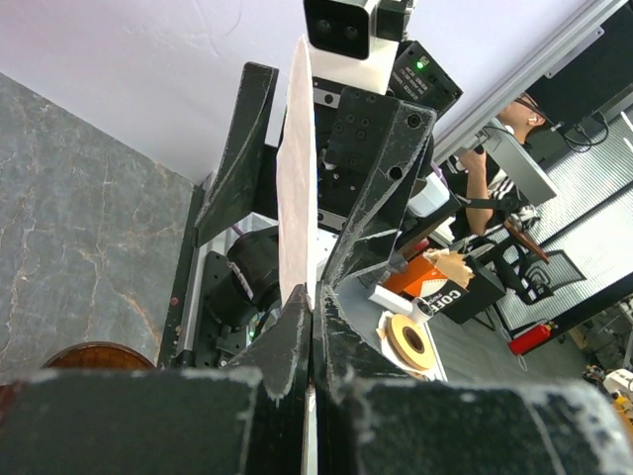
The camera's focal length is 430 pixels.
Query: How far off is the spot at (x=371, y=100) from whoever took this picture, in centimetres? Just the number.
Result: 26.5
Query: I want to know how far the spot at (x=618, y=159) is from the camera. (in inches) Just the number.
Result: 154.4
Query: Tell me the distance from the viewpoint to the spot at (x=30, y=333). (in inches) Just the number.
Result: 15.5
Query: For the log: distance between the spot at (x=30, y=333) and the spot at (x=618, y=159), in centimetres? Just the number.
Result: 475.0
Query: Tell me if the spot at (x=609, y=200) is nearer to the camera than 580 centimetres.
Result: Yes.
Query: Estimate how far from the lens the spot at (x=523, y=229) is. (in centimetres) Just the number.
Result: 359.0
